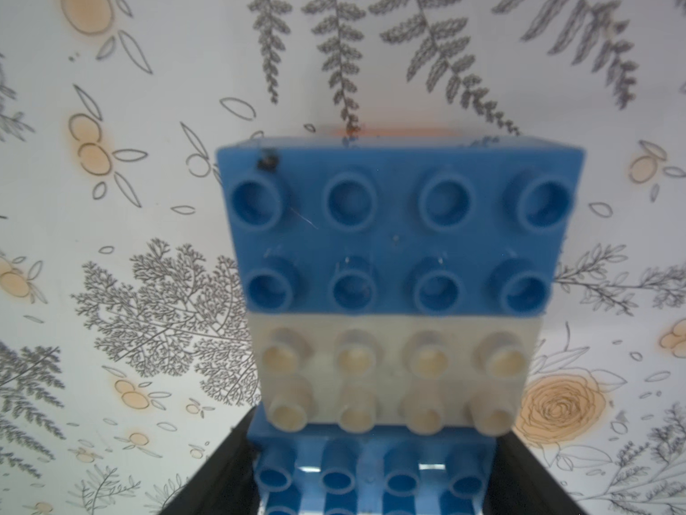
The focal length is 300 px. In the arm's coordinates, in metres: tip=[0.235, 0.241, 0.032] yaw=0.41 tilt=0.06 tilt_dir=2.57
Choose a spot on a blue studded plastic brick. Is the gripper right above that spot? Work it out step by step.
Blue studded plastic brick: at (378, 485)
Where the gripper would land: (368, 421)
Offset right in the image ≈ 0.004 m
Offset up in the image ≈ -0.004 m
Image right, in the arm's axes = (cos(yaw), sin(yaw)) = (cos(0.41), sin(0.41)) = (0.917, 0.399)
Image up, in the arm's axes = (-sin(yaw), cos(yaw)) = (-0.399, 0.917)
Move = offset right * image right + offset up * image up = 0.004 * (0.917, 0.399) + (-0.004) * (-0.399, 0.917) = (0.005, -0.002) m
Goal = tip + move = (0.235, 0.241) + (0.005, -0.002) = (0.240, 0.239) m
Distance to move = sqrt(0.005^2 + (-0.002)^2) = 0.005 m
Lined up (within 0.02 m)? 0.005 < 0.02, so yes
